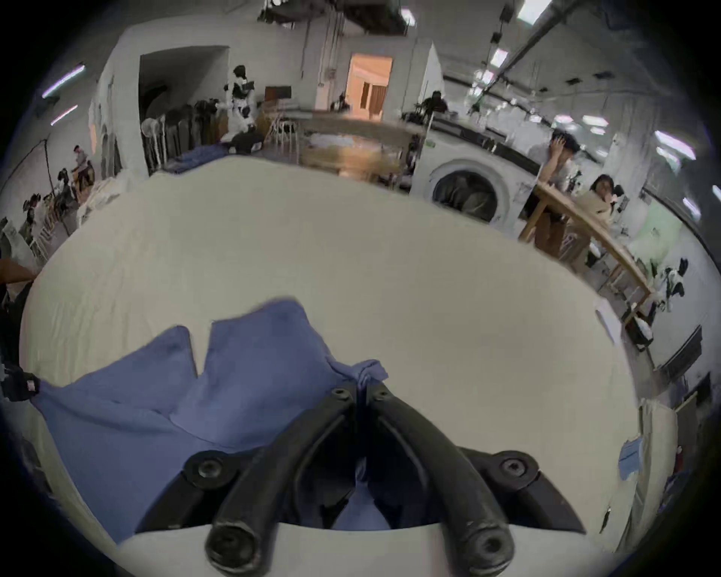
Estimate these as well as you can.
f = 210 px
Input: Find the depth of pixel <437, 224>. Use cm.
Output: 51.0
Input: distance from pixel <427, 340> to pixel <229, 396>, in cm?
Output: 23.4
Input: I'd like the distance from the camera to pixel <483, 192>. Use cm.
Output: 90.9
